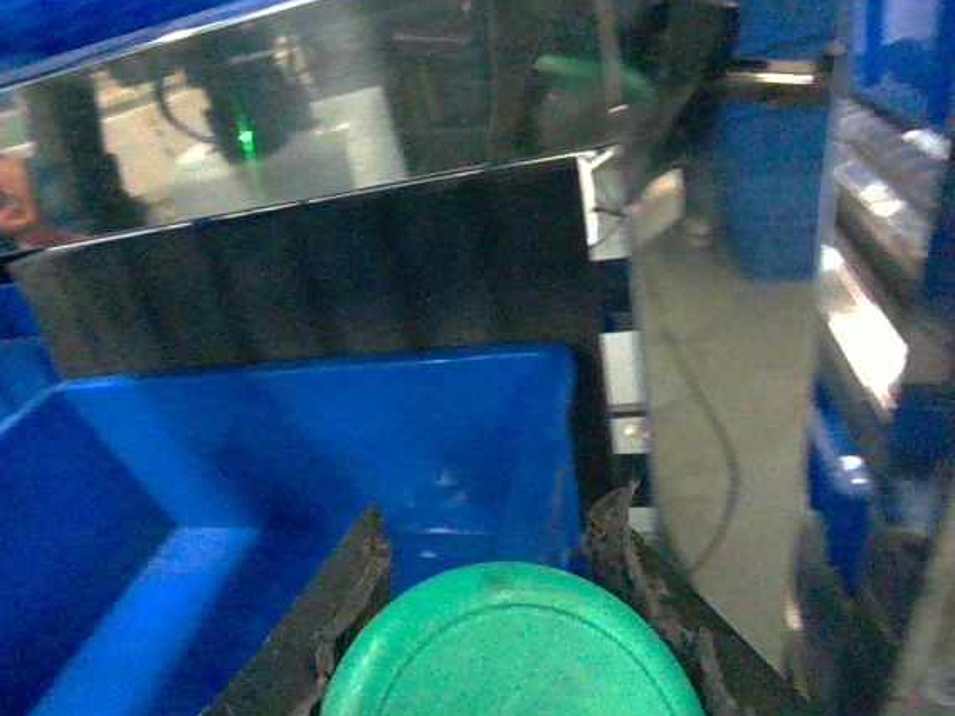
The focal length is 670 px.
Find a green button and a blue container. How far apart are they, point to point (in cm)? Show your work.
Green button: at (515, 669), depth ≈ 7.0 cm
Blue container: at (216, 461), depth ≈ 57.9 cm
Gap in the image plane ≈ 19.3 cm
Depth gap = 57.9 − 7.0 = 50.9 cm
Straight-line distance = √(gap in the image plane² + depth gap²) = √(19.3² + 50.9²) = 54.4 cm
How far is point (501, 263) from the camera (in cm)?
43.1
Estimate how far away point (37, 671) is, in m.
0.53
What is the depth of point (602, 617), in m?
0.07
